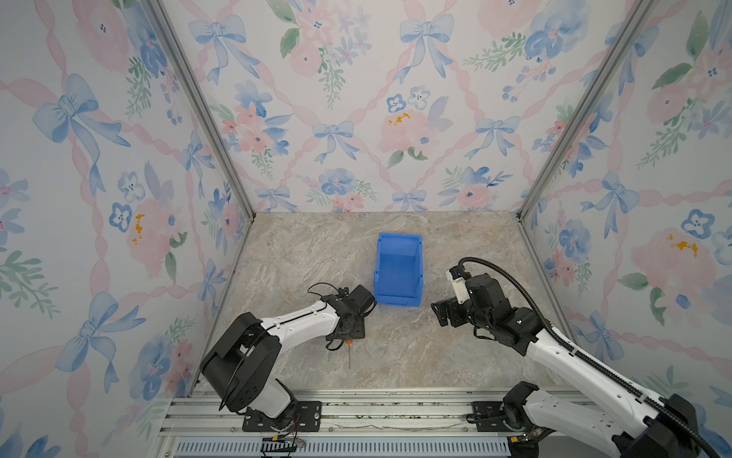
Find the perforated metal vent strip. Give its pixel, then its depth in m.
(234, 448), 0.715 m
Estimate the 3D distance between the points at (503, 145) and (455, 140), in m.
0.174
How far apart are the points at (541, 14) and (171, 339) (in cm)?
129.3
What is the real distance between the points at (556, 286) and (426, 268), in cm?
48.3
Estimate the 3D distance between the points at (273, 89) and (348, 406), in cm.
95.1
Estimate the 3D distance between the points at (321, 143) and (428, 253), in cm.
56.8
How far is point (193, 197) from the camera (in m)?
0.875
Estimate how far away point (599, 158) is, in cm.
84.7
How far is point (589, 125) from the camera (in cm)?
88.6
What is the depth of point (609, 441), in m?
0.471
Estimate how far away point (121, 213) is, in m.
0.598
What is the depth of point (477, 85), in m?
0.859
